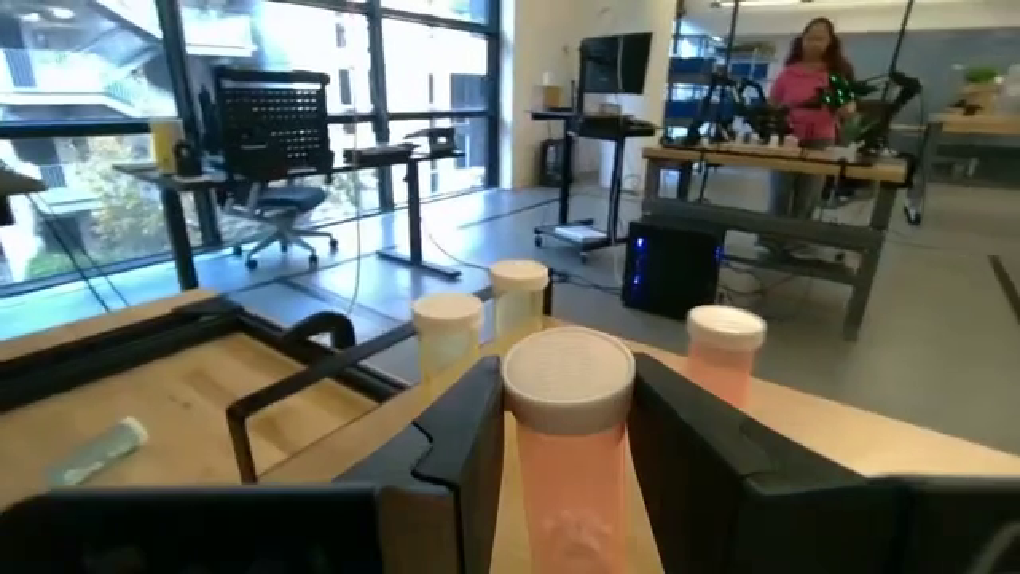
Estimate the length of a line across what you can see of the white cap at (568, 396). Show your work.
True size ≈ 2.2 cm
Edges: (568, 327), (568, 434)
Size in pixels = 434 - 327 = 107 px
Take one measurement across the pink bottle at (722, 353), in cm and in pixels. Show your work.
True size ≈ 2.2 cm
Edges: (691, 345), (752, 362)
Size in pixels = √((752 - 691)² + (362 - 345)²) = 63 px
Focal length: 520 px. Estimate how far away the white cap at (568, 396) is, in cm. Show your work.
Distance = focal length × true size / size in pixels = 520 × 2.2 / 107 = 10.7 cm
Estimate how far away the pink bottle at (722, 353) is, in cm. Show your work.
Distance = focal length × true size / size in pixels = 520 × 2.2 / 63 = 18.2 cm
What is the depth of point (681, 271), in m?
2.646
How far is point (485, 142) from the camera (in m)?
5.139
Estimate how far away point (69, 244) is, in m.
2.904
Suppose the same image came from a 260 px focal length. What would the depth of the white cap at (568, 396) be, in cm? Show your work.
Distance = focal length × true size / size in pixels = 260 × 2.2 / 107 = 5.3 cm
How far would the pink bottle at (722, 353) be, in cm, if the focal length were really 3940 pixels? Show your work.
Distance = focal length × true size / size in pixels = 3940 × 2.2 / 63 = 137.6 cm
